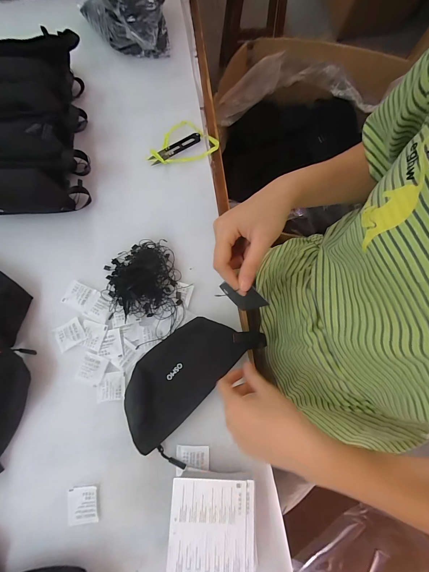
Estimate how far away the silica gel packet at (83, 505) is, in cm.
34.8
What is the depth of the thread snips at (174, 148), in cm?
49.7
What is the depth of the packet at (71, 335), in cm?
40.8
